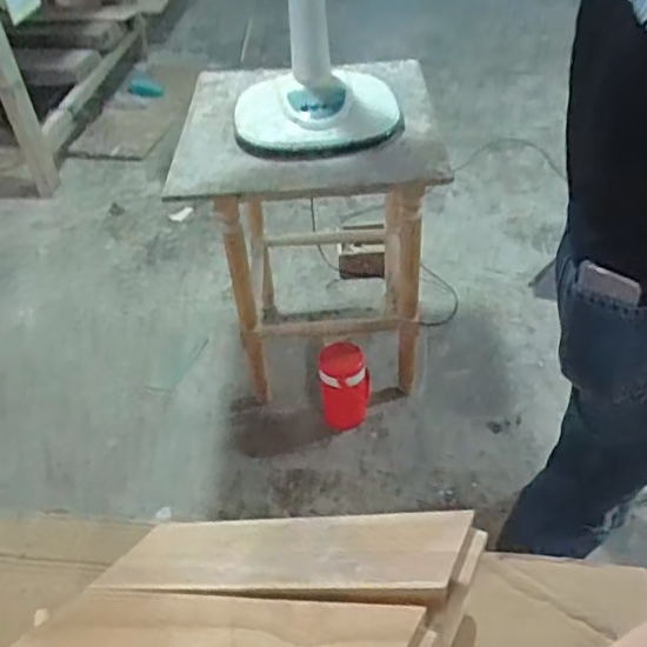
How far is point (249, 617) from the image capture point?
0.49 m

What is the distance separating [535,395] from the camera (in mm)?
1695

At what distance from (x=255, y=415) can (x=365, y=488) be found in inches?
14.20

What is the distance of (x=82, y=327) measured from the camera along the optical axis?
207.0 cm

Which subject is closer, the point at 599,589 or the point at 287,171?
the point at 599,589

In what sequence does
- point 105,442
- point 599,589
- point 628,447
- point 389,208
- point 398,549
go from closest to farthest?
point 398,549 → point 599,589 → point 628,447 → point 105,442 → point 389,208

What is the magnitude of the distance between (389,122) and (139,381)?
3.393 ft

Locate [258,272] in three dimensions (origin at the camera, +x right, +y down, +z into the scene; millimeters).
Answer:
(-200, -157, 2050)

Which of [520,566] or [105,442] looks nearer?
[520,566]

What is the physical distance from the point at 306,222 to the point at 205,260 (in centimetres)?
49.2

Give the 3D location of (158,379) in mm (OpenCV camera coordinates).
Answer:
(-484, 164, 1964)

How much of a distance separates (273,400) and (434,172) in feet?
2.58

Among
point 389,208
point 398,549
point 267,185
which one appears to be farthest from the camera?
point 389,208

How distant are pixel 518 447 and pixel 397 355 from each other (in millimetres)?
381

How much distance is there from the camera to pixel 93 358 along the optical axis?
1997 mm

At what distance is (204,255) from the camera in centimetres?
270.6

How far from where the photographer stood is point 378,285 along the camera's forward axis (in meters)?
2.09

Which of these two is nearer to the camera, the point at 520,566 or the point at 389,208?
the point at 520,566

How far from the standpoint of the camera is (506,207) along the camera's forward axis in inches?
100.41

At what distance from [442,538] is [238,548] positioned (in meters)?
0.16

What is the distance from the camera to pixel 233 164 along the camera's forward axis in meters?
1.40

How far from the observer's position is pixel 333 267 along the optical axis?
2.23m

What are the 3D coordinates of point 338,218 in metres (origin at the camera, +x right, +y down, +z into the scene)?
(0.060, -0.429, 2.731)
